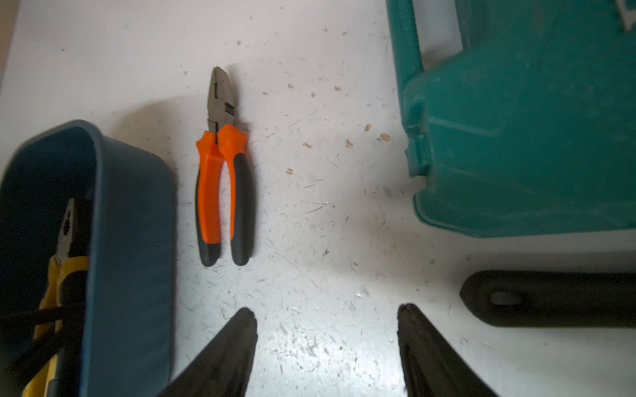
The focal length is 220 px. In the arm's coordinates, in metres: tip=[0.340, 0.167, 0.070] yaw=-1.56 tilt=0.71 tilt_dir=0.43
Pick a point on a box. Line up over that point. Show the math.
Box: pixel (130, 240)
Spot straight below the gripper: (359, 291)
Gap right in the picture ≈ -0.173 m
Gap up in the picture ≈ 0.030 m
Picture right, in the arm's axes = (cos(yaw), sin(yaw)) = (cos(-1.56), sin(-1.56)) = (0.011, -1.000)
Picture up, in the arm's axes = (-sin(yaw), cos(yaw)) = (1.000, 0.011)
Move = gap right * picture right + gap up * picture up = -0.173 * (0.011, -1.000) + 0.030 * (1.000, 0.011) = (0.028, 0.173) m
Goal = tip + move = (0.340, 0.167) + (0.028, 0.173) = (0.368, 0.340) m
Length of the move = sqrt(0.028^2 + 0.173^2) = 0.175 m
Lined up before the move (within 0.02 m)? 0.175 >= 0.02, so no
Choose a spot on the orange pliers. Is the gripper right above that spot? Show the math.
Orange pliers: pixel (220, 147)
Spot straight below the gripper: (359, 291)
Gap right in the picture ≈ -0.108 m
Gap up in the picture ≈ 0.101 m
Picture right, in the arm's axes = (cos(yaw), sin(yaw)) = (cos(-1.56), sin(-1.56)) = (0.011, -1.000)
Picture up, in the arm's axes = (-sin(yaw), cos(yaw)) = (1.000, 0.011)
Move = gap right * picture right + gap up * picture up = -0.108 * (0.011, -1.000) + 0.101 * (1.000, 0.011) = (0.100, 0.109) m
Goal = tip + move = (0.340, 0.167) + (0.100, 0.109) = (0.440, 0.276) m
Length of the move = sqrt(0.100^2 + 0.109^2) = 0.148 m
Lined up (within 0.02 m)? 0.148 >= 0.02, so no
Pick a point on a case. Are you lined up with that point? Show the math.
Case: pixel (515, 137)
Spot straight below the gripper: (359, 291)
Gap right in the picture ≈ 0.074 m
Gap up in the picture ≈ 0.070 m
Picture right, in the arm's axes = (cos(yaw), sin(yaw)) = (cos(-1.56), sin(-1.56)) = (0.011, -1.000)
Picture up, in the arm's axes = (-sin(yaw), cos(yaw)) = (1.000, 0.011)
Move = gap right * picture right + gap up * picture up = 0.074 * (0.011, -1.000) + 0.070 * (1.000, 0.011) = (0.071, -0.073) m
Goal = tip + move = (0.340, 0.167) + (0.071, -0.073) = (0.411, 0.094) m
Length of the move = sqrt(0.071^2 + (-0.073)^2) = 0.102 m
Lined up (within 0.02 m)? 0.102 >= 0.02, so no
